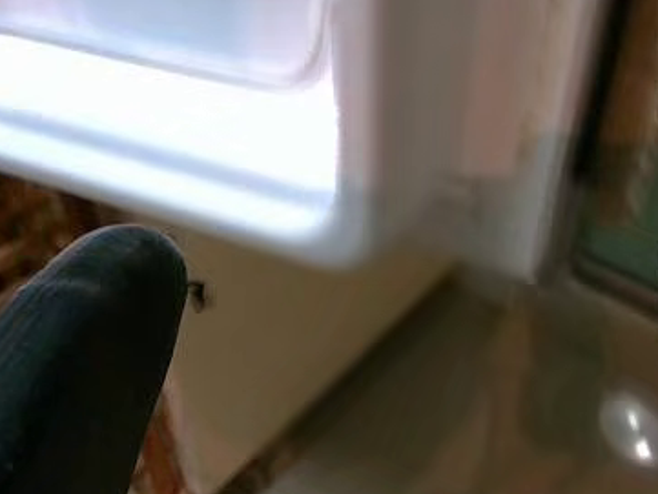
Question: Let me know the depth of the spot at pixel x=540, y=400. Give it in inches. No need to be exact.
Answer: 38 in

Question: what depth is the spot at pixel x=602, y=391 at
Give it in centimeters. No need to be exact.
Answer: 96 cm

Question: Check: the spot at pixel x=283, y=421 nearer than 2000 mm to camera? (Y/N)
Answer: Y

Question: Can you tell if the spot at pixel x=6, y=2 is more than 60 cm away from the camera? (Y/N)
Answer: N

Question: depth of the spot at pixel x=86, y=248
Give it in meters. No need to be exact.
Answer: 0.09 m

